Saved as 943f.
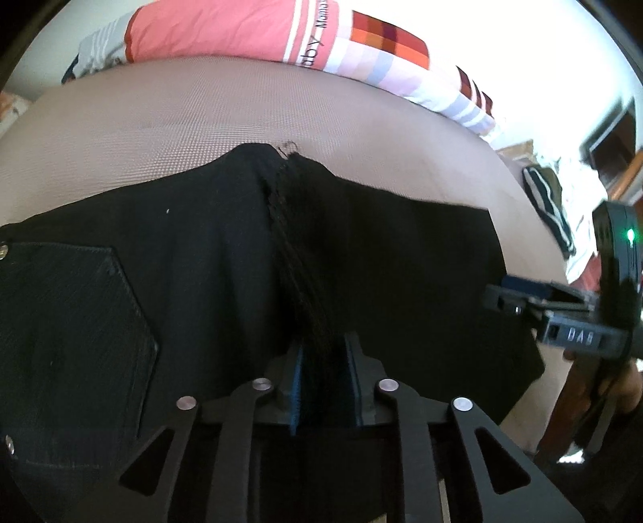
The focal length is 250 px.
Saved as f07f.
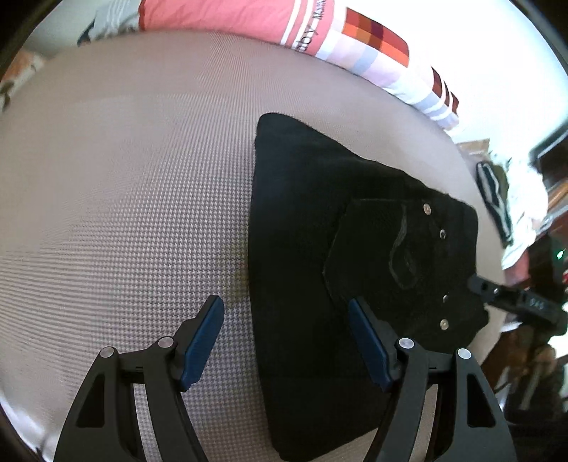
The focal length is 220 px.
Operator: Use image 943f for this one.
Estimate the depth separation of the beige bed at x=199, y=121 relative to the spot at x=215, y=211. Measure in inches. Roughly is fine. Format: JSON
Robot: {"estimate_in": 2}
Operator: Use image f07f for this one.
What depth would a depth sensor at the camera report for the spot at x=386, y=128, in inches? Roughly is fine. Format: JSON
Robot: {"estimate_in": 12}
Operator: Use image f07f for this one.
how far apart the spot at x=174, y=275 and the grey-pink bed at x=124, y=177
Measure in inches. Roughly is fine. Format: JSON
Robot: {"estimate_in": 3}
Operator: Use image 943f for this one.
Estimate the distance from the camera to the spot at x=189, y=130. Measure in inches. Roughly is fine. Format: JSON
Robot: {"estimate_in": 7}
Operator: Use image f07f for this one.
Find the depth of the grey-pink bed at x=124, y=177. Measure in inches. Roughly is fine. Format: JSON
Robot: {"estimate_in": 5}
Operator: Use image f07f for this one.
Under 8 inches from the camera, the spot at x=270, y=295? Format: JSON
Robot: {"estimate": true}
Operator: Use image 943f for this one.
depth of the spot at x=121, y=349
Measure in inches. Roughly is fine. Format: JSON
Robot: {"estimate_in": 3}
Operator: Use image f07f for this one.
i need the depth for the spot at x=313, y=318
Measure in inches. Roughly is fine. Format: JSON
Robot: {"estimate_in": 5}
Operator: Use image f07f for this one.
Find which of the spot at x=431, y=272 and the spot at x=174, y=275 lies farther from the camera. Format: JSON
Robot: {"estimate": "spot at x=431, y=272"}
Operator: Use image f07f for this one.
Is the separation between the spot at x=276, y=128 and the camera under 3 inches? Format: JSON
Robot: {"estimate": false}
